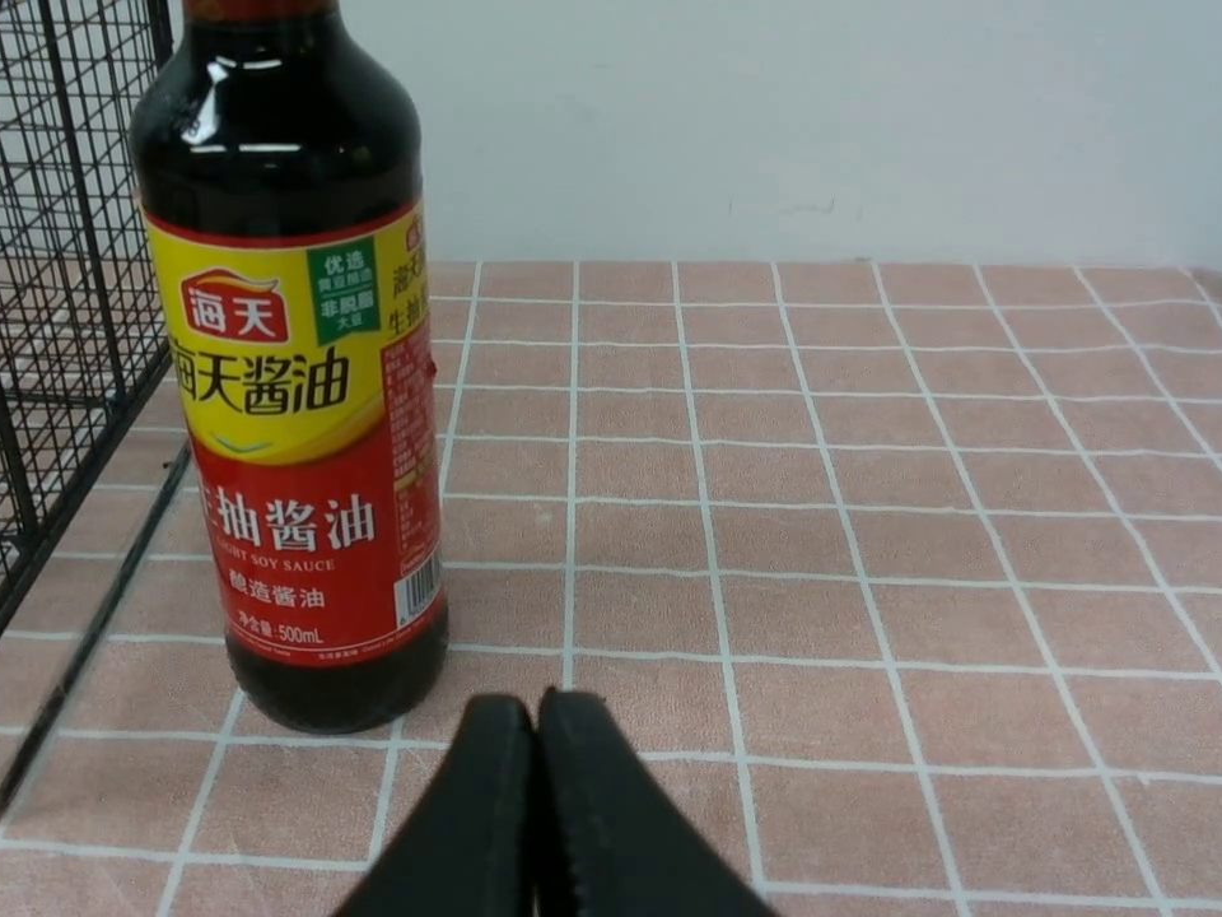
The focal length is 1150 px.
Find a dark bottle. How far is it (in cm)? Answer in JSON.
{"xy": [273, 135], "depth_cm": 23.5}
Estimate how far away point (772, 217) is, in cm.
59.0
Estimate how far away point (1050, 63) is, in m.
0.537
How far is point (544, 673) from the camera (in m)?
0.360
